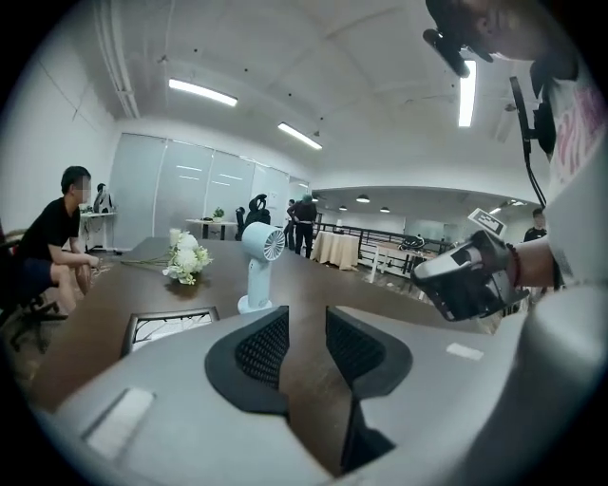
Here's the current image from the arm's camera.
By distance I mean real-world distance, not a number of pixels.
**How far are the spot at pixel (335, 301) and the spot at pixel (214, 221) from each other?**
approximately 2.70 meters

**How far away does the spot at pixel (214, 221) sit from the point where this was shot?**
approximately 2.34 meters

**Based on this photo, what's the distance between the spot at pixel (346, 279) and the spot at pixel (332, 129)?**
approximately 4.36 meters

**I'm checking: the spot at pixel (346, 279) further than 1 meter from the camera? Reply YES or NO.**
NO

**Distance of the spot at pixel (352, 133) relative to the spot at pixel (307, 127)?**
approximately 1.28 meters

